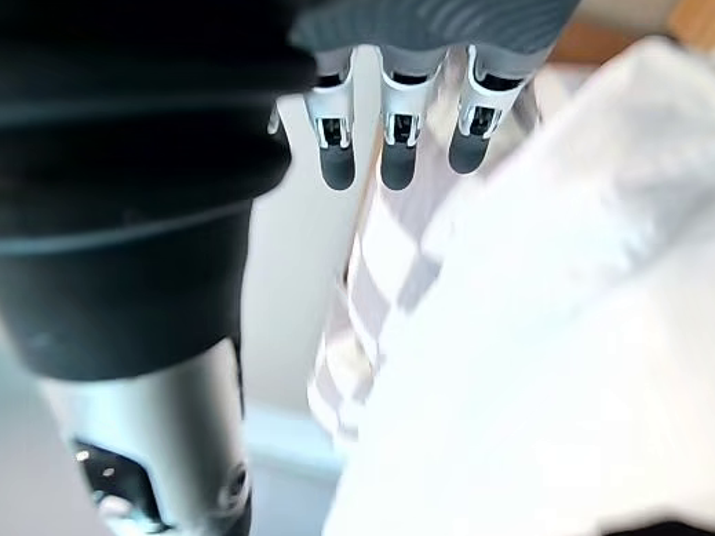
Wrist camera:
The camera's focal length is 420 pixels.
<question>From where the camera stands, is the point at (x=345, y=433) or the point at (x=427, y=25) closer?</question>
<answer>point at (x=427, y=25)</answer>
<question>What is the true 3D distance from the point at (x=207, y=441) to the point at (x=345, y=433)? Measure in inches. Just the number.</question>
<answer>38.1</answer>
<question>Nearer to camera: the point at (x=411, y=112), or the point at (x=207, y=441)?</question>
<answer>point at (x=207, y=441)</answer>
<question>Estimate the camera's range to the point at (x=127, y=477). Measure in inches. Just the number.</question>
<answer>2.7</answer>
